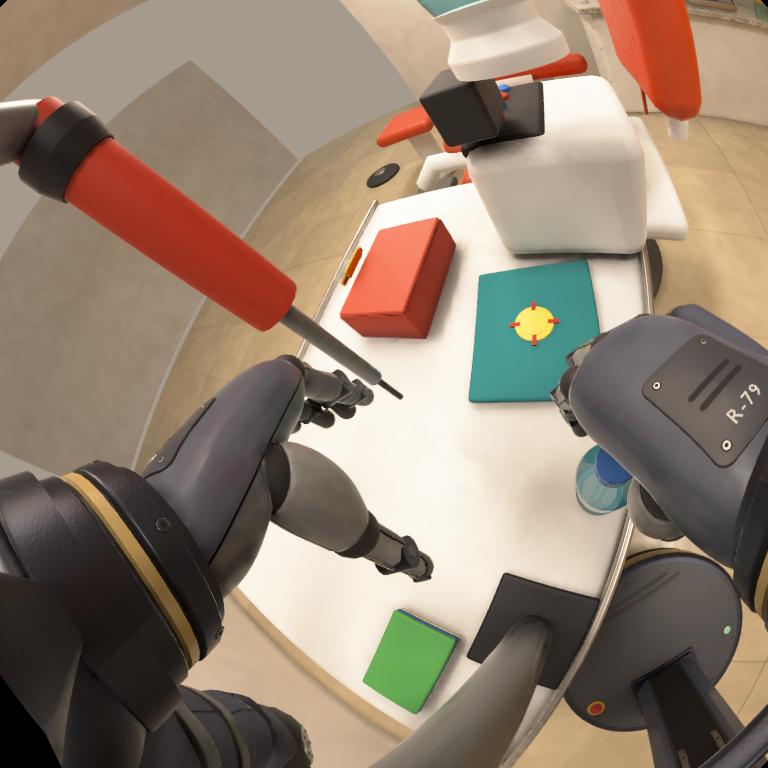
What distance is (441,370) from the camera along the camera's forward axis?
47.2 centimetres

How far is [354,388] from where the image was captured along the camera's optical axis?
0.193 m

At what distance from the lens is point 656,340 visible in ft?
0.270

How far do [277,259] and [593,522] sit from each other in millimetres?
3401

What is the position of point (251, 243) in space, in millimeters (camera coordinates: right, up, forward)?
(-1834, 1945, 3947)

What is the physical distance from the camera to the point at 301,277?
254.9cm

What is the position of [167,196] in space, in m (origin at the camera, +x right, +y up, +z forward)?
(-0.130, 0.112, 0.141)

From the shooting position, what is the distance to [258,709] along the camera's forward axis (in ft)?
0.414

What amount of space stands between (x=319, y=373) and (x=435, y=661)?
36.0 centimetres

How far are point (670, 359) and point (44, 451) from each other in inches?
207.74

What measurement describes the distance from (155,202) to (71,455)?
5041mm

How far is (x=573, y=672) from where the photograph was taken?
19.9 centimetres

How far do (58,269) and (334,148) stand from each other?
4.378 meters

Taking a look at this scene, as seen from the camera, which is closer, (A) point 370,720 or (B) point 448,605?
(B) point 448,605

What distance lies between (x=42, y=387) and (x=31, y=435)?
66.9 centimetres

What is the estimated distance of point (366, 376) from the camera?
0.325 m

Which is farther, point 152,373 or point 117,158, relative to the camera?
point 152,373

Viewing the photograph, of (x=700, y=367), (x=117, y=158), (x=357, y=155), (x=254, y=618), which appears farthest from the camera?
(x=357, y=155)

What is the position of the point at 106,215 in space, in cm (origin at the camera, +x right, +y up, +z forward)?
(-16.2, 9.8, 12.1)

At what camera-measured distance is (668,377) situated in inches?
2.74

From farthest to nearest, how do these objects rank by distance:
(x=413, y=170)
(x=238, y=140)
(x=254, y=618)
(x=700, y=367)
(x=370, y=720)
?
(x=238, y=140), (x=413, y=170), (x=254, y=618), (x=370, y=720), (x=700, y=367)

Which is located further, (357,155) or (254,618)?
(357,155)

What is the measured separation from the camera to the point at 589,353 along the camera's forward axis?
0.110 meters
